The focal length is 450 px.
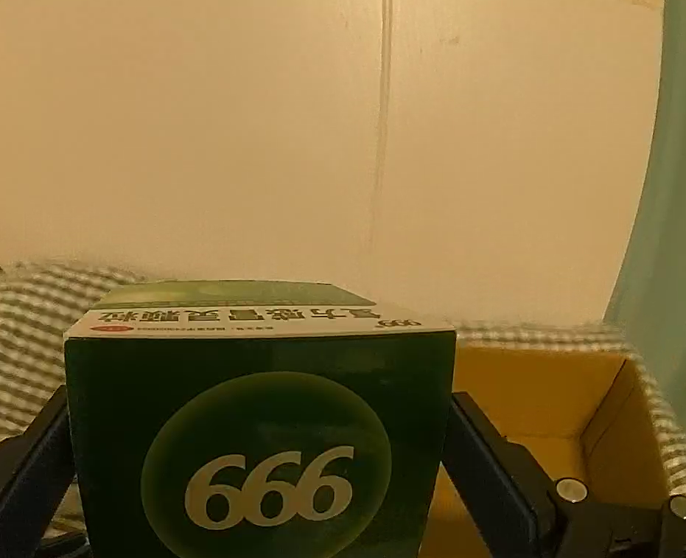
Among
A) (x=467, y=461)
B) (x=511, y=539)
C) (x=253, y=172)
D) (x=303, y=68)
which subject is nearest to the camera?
(x=511, y=539)

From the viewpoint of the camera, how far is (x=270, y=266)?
523 mm

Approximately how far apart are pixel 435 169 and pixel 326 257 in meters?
0.16

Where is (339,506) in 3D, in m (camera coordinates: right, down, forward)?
(0.001, 0.052, 0.095)

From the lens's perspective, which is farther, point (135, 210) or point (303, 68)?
point (135, 210)

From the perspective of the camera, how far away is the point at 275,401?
0.09 meters

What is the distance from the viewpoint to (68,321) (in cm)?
42.9

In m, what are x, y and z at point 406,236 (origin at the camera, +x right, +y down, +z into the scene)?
(0.072, -0.047, 0.503)

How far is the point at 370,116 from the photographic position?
0.44 metres

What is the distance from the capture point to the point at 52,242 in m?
0.51

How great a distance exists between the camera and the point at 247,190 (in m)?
0.48

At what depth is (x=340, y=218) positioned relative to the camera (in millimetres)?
494

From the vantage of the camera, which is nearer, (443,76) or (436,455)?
(436,455)

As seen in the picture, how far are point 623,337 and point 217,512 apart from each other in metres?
0.60

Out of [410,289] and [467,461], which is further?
[410,289]

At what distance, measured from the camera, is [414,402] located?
9.9 centimetres

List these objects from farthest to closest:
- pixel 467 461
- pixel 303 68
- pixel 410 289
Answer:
1. pixel 410 289
2. pixel 303 68
3. pixel 467 461

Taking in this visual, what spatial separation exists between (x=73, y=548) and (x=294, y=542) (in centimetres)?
15.9

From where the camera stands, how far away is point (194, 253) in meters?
0.52

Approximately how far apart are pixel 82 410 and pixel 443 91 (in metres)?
0.44

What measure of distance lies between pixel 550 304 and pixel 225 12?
508 mm

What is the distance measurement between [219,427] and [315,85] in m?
0.40

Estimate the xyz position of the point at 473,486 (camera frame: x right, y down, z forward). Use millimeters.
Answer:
(32, 47, 94)
